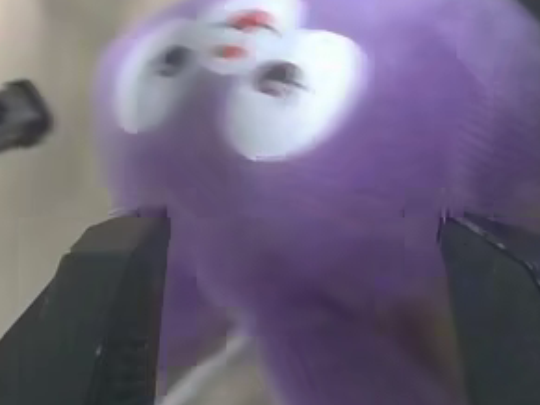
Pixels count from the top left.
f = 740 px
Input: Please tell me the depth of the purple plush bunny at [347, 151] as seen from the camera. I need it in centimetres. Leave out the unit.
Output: 11.2
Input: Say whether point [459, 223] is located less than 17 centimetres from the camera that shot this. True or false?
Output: True.
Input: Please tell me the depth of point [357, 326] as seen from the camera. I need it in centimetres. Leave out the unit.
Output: 12.2
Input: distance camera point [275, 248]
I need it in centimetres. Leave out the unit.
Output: 11.9
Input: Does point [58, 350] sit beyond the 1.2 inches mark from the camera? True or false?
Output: True.
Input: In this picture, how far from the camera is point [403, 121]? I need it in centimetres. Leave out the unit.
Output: 11.0
